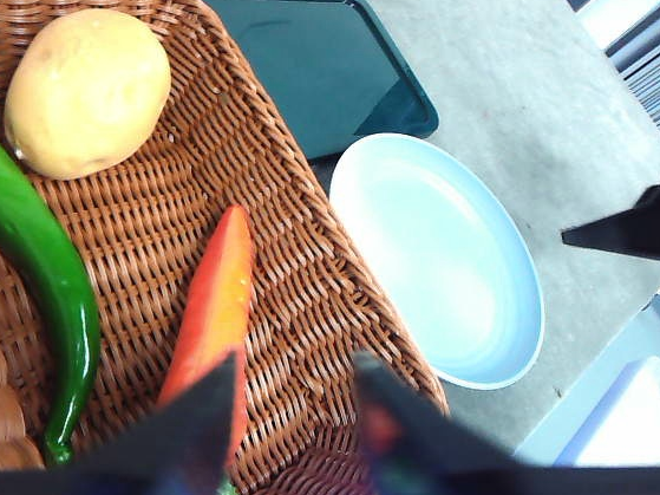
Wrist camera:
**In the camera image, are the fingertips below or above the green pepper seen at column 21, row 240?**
below

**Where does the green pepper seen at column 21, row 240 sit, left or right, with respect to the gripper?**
left

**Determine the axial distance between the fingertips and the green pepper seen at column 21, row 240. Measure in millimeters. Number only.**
93

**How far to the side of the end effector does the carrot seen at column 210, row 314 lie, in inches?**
1.6 left

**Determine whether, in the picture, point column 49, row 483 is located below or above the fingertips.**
below

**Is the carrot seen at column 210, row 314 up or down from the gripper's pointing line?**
down

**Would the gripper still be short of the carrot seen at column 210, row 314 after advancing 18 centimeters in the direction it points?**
no

